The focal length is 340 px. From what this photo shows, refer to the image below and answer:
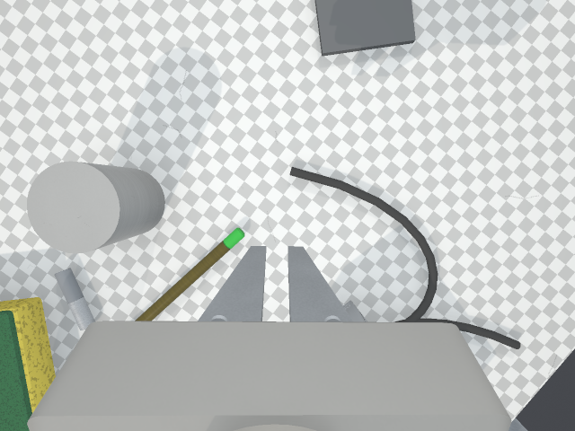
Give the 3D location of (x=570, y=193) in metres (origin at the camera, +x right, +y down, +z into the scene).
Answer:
(0.202, -0.016, 0.240)

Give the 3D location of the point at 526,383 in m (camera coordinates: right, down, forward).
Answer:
(0.179, 0.127, 0.253)

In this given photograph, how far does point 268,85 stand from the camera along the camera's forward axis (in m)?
0.23

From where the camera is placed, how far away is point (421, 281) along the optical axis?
24.5cm

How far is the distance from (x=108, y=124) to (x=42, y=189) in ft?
0.26

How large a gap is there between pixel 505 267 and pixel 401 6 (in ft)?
0.64

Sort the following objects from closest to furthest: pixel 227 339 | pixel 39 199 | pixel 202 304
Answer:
pixel 227 339 < pixel 39 199 < pixel 202 304

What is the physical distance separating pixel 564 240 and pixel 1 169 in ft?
1.33

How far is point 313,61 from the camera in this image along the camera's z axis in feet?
0.76

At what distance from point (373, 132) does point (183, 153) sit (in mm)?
134

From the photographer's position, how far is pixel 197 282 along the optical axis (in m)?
0.24

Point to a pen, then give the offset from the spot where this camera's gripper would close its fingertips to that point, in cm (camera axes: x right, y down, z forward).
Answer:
[192,276], offset (-6.1, 2.7, 8.1)

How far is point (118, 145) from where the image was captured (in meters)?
0.23

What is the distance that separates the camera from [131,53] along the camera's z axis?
230 mm

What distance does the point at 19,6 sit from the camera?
227 mm

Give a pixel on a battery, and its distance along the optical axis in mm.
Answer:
(75,298), 235 mm

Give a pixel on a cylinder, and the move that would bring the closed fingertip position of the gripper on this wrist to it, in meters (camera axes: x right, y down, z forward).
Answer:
(92, 205), offset (-0.095, -0.021, 0.019)

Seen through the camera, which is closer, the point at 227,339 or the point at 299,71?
the point at 227,339

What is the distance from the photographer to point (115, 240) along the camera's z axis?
0.614ft
